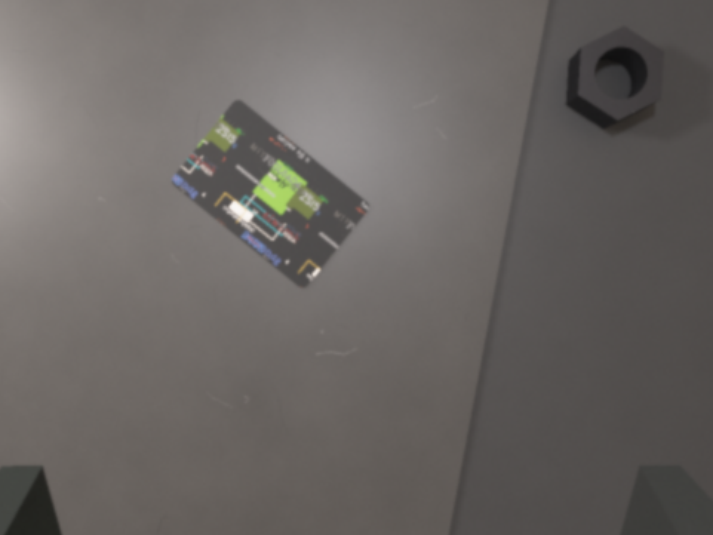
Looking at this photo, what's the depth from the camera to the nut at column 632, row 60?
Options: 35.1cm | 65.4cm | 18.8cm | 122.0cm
35.1cm
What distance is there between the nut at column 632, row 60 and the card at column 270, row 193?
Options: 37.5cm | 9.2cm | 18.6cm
18.6cm
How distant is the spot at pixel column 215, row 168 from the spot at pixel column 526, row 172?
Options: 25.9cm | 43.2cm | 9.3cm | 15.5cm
15.5cm
